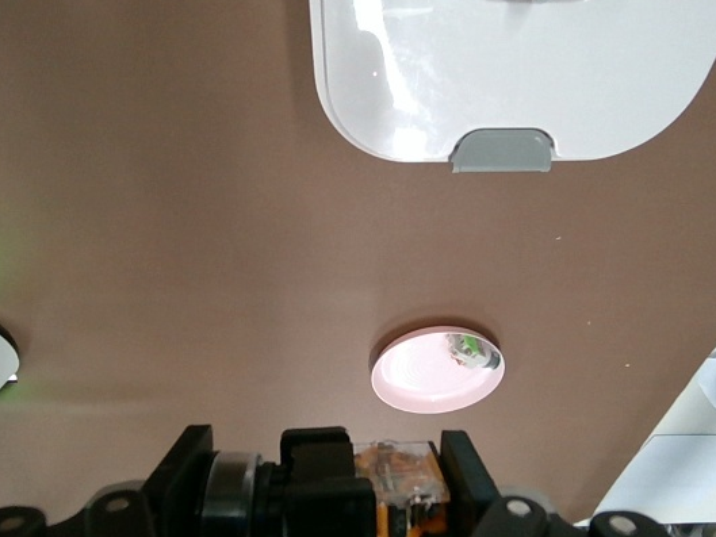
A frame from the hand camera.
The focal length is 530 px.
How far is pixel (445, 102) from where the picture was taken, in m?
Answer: 0.313 m
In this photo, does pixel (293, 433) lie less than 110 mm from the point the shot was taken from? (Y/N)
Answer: N
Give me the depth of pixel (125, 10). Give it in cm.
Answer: 41.2 cm
